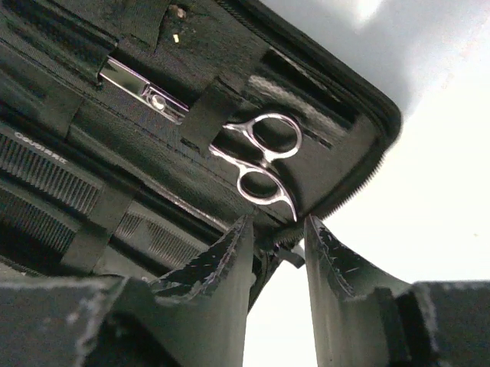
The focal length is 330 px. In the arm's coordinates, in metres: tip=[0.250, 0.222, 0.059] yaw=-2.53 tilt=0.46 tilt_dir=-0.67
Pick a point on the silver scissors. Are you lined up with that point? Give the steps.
Silver scissors: pixel (246, 167)
Going straight down, the gripper lands at: (289, 185)
Offset right in the picture ≈ -0.024 m
Offset up in the picture ≈ 0.009 m
Picture right, in the arm's axes = (cos(yaw), sin(yaw)) = (cos(-2.53), sin(-2.53)) = (-0.819, -0.574)
Picture up, in the arm's axes = (-sin(yaw), cos(yaw)) = (0.574, -0.819)
Move = offset right × picture right + offset up × picture up = -0.024 × (-0.819, -0.574) + 0.009 × (0.574, -0.819) = (0.025, 0.006) m
Target = tip + move = (0.250, 0.222) + (0.025, 0.006) = (0.275, 0.228) m
Distance to move = √(0.025² + 0.006²) = 0.026 m
Lined up (within 0.02 m)? 0.026 ≥ 0.02, so no
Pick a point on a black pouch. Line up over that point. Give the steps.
Black pouch: pixel (109, 87)
Going straight down, the gripper lands at: (289, 185)
Offset right in the picture ≈ -0.098 m
Offset up in the picture ≈ 0.052 m
Picture right, in the arm's axes = (cos(yaw), sin(yaw)) = (cos(-2.53), sin(-2.53)) = (-0.819, -0.574)
Picture up, in the arm's axes = (-sin(yaw), cos(yaw)) = (0.574, -0.819)
Move = offset right × picture right + offset up × picture up = -0.098 × (-0.819, -0.574) + 0.052 × (0.574, -0.819) = (0.110, 0.014) m
Target = tip + move = (0.250, 0.222) + (0.110, 0.014) = (0.360, 0.236) m
Distance to move = √(0.110² + 0.014²) = 0.111 m
Already lined up (within 0.02 m)? 0.111 ≥ 0.02, so no
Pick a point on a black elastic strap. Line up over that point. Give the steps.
Black elastic strap: pixel (89, 245)
Going straight down, the gripper lands at: (289, 185)
Offset right in the picture ≈ -0.145 m
Offset up in the picture ≈ -0.060 m
Picture right, in the arm's axes = (cos(yaw), sin(yaw)) = (cos(-2.53), sin(-2.53)) = (-0.819, -0.574)
Picture up, in the arm's axes = (-sin(yaw), cos(yaw)) = (0.574, -0.819)
Move = offset right × picture right + offset up × picture up = -0.145 × (-0.819, -0.574) + (-0.060) × (0.574, -0.819) = (0.084, 0.132) m
Target = tip + move = (0.250, 0.222) + (0.084, 0.132) = (0.334, 0.354) m
Distance to move = √(0.084² + 0.132²) = 0.156 m
Already lined up (within 0.02 m)? 0.156 ≥ 0.02, so no
